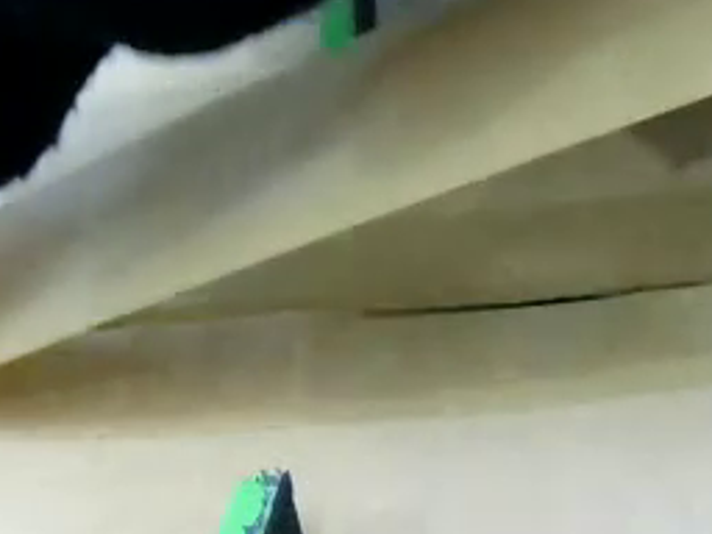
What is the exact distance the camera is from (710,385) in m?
0.151

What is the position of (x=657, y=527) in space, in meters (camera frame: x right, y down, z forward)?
(0.042, 0.037, 0.137)

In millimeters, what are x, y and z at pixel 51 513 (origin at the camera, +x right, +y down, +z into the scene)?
(-52, 41, 164)

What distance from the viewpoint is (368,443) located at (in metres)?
0.159

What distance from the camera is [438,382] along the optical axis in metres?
0.164

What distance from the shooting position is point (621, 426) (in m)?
0.150

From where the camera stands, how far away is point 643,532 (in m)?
0.137

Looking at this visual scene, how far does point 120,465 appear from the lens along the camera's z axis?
16.7 centimetres

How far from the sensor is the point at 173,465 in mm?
165

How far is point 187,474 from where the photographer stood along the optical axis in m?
0.163

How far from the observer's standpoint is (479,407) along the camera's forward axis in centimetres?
15.9
